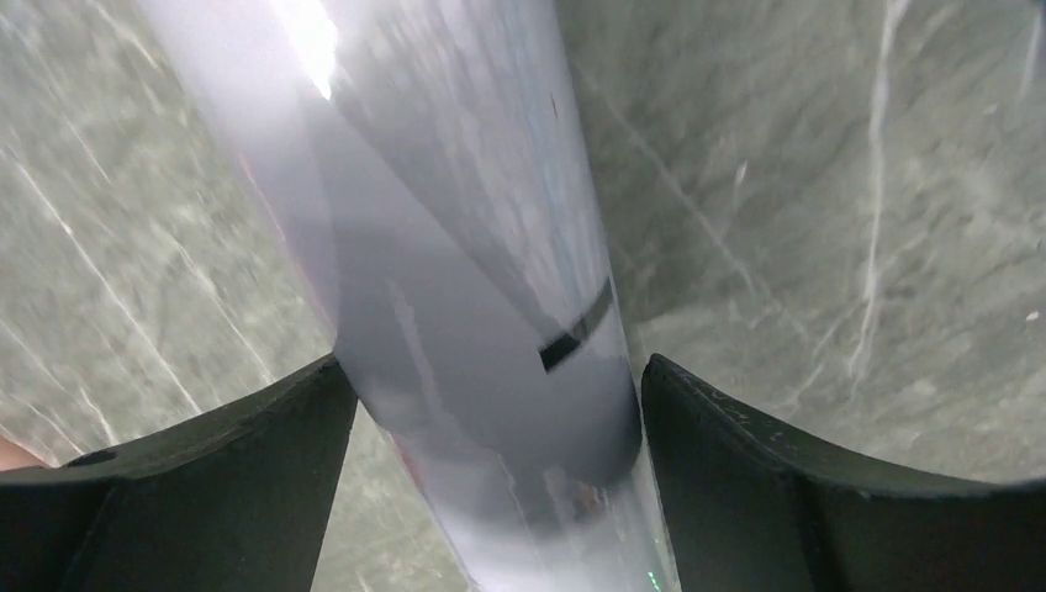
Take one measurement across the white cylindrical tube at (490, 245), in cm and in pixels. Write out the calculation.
Physical size ≈ 6.6 cm
Edges: (330, 335), (593, 188)
Size in pixels = √((593 - 330)² + (335 - 188)²) = 301 px
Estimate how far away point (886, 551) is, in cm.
5.2
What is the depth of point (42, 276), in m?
0.17
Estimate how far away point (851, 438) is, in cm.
18.4
